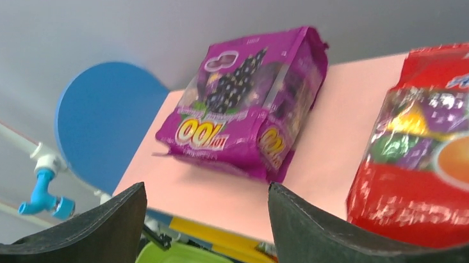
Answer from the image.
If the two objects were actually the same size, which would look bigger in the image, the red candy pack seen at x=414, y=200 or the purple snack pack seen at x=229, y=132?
the red candy pack

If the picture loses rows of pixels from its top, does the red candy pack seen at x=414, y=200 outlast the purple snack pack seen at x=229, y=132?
yes

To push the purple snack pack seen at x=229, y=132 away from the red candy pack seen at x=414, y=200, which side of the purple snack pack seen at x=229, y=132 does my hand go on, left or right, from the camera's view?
right

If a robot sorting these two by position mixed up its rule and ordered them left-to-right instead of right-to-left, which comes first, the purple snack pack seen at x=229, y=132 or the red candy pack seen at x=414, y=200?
the purple snack pack

